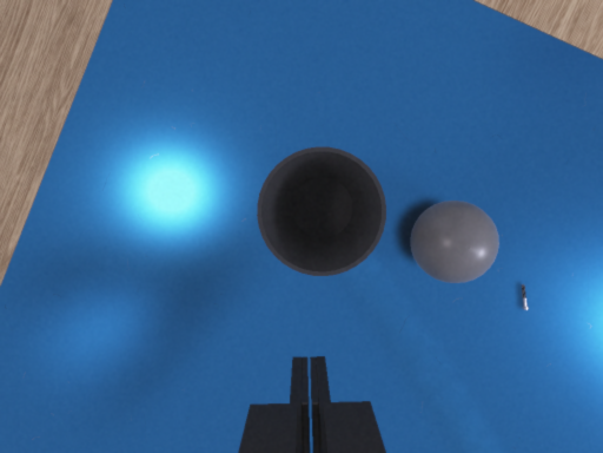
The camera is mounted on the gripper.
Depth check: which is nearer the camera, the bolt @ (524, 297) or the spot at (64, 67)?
bolt @ (524, 297)
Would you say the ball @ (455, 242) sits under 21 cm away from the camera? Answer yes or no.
no
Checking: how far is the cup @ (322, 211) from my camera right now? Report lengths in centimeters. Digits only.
35.1
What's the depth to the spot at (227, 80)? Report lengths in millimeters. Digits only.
351
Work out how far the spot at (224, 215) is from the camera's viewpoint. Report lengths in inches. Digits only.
14.2
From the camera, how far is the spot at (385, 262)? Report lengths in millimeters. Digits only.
355
